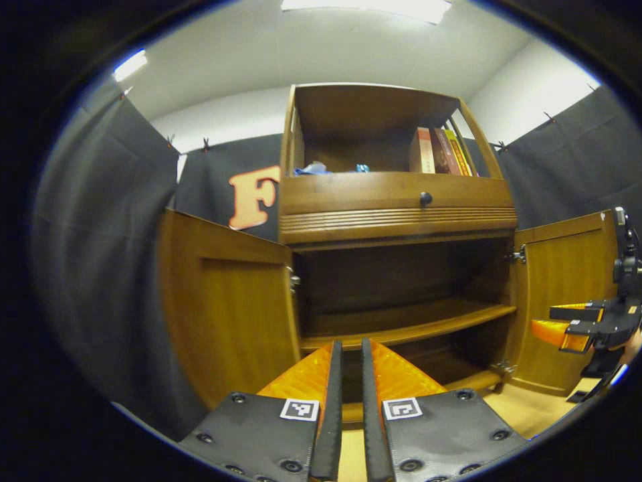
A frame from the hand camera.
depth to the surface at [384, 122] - 72.0 cm.
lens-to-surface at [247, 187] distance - 97.6 cm.
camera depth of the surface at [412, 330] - 40.3 cm.
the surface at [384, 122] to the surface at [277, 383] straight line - 93.2 cm.
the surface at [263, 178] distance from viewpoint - 97.6 cm.
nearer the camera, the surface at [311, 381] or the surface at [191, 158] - The surface at [311, 381].
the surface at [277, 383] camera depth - 8.2 cm.
